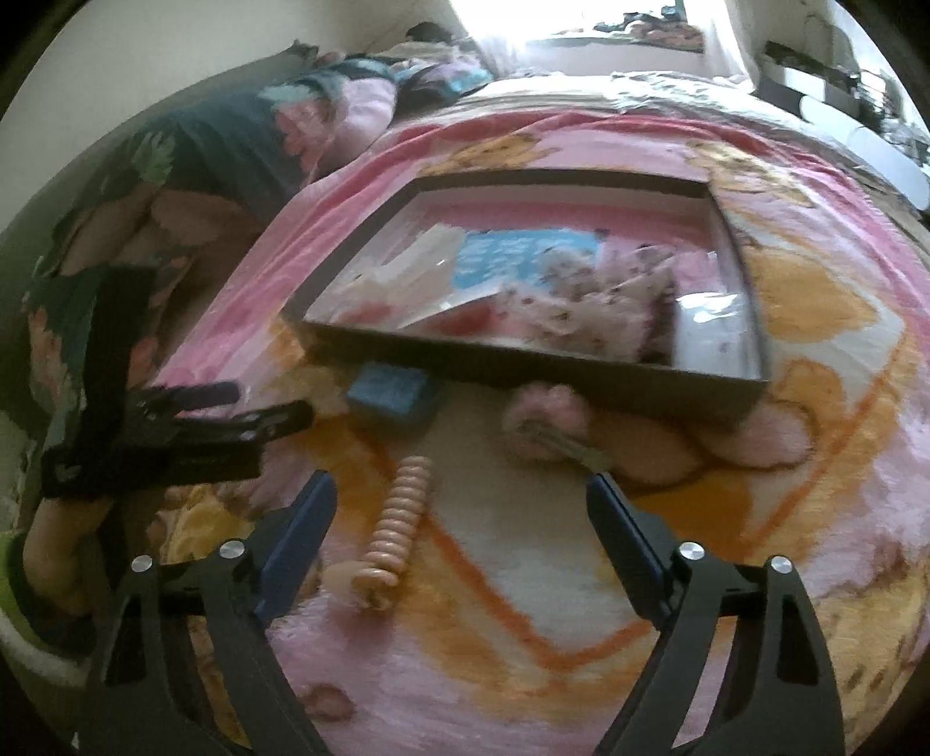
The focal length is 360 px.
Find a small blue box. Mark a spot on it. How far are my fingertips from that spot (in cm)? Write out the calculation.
Where the fingertips would meet: pixel (464, 480), depth ≈ 12.9 cm
Small blue box: pixel (395, 395), depth ≈ 17.6 cm
Ahead = object depth - fingertip depth = 17.6 - 12.9 = 4.7 cm
Right of the fingertips ≈ -3.4 cm
Down from the fingertips ≈ -3.0 cm
Total distance = √(ahead² + right² + down²) = √(4.7² + (-3.4)² + (-3.0)²) = 6.5 cm
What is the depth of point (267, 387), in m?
0.250
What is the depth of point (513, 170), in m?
0.300
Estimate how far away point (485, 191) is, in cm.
32.5
